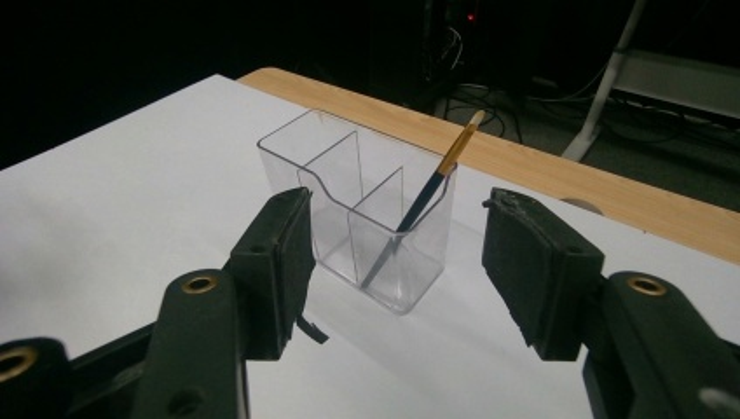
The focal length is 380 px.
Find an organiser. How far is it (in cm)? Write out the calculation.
Position in the image: (363, 170)
Opposite edges: (264, 137), (445, 252)
Span in the image = √((445 - 264)² + (252 - 137)²) = 214 px
Physical span ≈ 15.2 cm
Distance = focal length · physical span / span in the image = 380 · 15.2 / 214 = 27.0 cm
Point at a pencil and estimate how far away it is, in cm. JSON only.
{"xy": [445, 168], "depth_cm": 23.0}
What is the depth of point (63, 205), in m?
0.389
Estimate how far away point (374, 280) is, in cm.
26.5
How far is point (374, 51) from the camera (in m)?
1.471
